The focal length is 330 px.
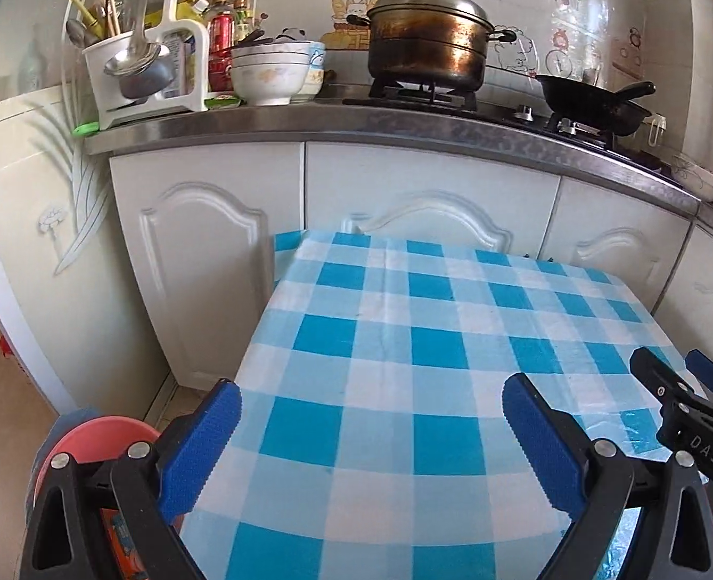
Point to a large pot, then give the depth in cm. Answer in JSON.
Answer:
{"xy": [428, 41], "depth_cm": 45.8}

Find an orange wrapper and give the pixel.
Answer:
(123, 542)

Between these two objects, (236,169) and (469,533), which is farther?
(236,169)

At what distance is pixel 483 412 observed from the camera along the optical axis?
0.828ft

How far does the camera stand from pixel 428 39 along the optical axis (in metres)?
0.455

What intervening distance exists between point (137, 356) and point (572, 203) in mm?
1051

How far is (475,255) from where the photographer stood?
0.494m

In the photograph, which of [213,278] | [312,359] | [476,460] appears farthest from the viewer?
[213,278]

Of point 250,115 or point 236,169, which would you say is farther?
point 236,169

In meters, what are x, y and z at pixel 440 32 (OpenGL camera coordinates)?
(0.146, 0.468, -0.443)

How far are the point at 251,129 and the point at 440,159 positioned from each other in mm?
279

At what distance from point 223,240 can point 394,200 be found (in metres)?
0.305

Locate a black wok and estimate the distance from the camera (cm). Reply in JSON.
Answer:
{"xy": [594, 96], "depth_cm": 46.3}

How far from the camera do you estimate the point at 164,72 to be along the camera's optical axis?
36.3 cm

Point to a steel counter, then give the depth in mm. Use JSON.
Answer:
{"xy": [376, 121], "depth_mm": 397}

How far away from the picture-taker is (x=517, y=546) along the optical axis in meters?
0.151

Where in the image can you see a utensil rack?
(103, 85)

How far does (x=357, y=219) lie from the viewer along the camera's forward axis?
0.509m

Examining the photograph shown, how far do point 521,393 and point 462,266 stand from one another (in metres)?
0.383

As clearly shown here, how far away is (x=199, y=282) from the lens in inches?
23.47

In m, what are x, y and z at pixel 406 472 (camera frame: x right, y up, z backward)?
(0.034, -0.131, -0.206)

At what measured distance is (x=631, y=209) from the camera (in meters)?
0.437

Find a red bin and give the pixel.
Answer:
(94, 446)
